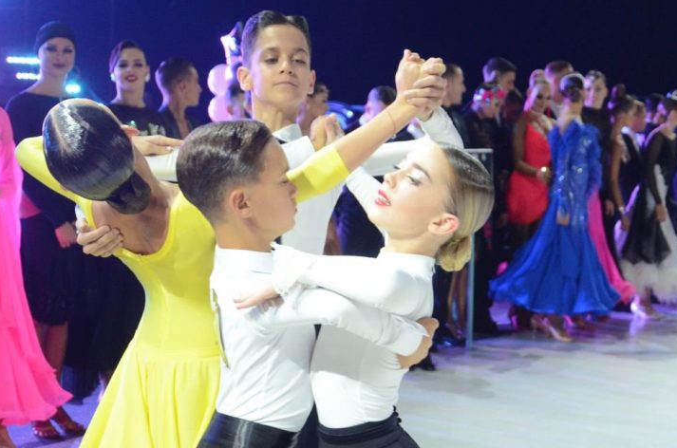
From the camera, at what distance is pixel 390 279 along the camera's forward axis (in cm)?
193

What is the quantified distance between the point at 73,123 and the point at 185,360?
60 cm

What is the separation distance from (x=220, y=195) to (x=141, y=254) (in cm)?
38

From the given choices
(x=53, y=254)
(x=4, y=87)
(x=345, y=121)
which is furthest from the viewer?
(x=4, y=87)

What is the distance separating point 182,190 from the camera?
213 centimetres

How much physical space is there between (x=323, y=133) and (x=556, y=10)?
8398mm

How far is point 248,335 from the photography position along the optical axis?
2073mm

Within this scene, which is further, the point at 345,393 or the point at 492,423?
the point at 492,423

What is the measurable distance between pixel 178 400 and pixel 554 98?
5443 mm

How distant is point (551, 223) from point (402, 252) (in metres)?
4.51

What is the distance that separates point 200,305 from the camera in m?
2.42

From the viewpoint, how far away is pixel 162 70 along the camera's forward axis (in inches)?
210

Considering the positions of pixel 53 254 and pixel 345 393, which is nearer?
pixel 345 393

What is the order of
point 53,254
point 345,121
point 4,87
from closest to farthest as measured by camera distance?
1. point 53,254
2. point 345,121
3. point 4,87

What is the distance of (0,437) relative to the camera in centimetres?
388

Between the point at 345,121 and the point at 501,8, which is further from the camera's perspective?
the point at 501,8

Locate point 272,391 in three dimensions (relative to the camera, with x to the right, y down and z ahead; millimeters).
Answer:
(-128, 329, 2088)

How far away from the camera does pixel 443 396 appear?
5.07 meters

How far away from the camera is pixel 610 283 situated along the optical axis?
6.72m

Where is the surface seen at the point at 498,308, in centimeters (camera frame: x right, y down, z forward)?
(120, 63, 792)

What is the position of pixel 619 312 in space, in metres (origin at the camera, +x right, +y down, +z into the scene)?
(2.02, 0.64, 7.57)

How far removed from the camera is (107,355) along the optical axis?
14.8ft

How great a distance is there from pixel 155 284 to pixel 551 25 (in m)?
8.67
